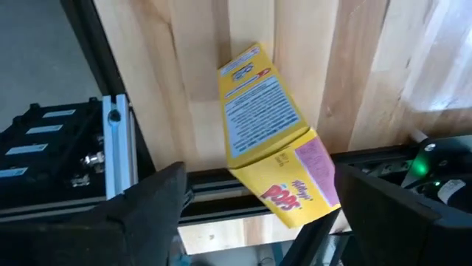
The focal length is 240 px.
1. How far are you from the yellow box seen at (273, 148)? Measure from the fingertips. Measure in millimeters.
13 millimeters
